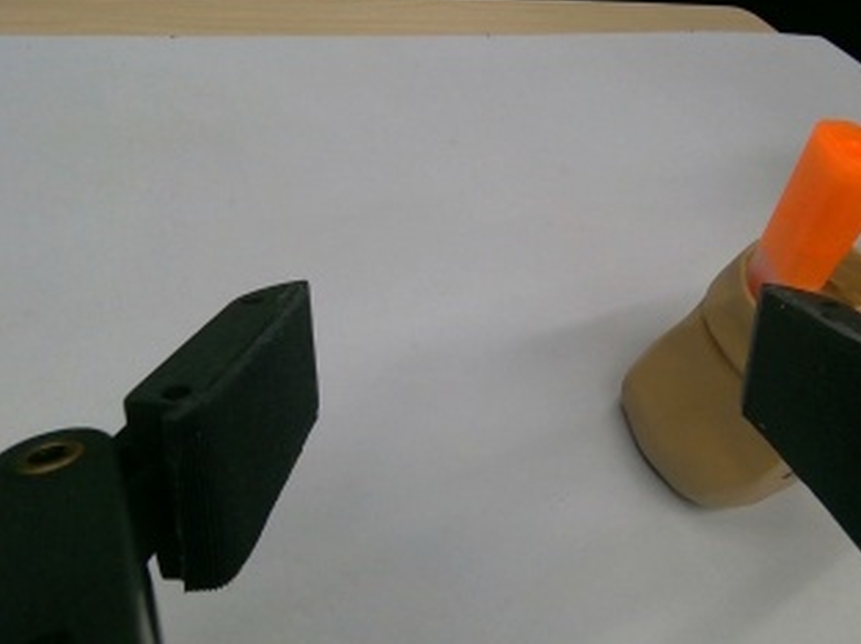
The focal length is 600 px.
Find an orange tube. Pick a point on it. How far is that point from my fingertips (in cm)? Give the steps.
Where the fingertips would meet: at (545, 324), depth ≈ 11.2 cm
Orange tube: at (843, 172), depth ≈ 14.4 cm
Ahead = object depth - fingertip depth = 14.4 - 11.2 = 3.2 cm
Right of the fingertips ≈ 7.5 cm
Down from the fingertips ≈ -3.7 cm
Straight-line distance = √(ahead² + right² + down²) = √(3.2² + 7.5² + (-3.7)²) = 9.0 cm
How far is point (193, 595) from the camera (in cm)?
16.4
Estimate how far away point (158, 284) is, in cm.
22.3
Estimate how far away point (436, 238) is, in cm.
27.6
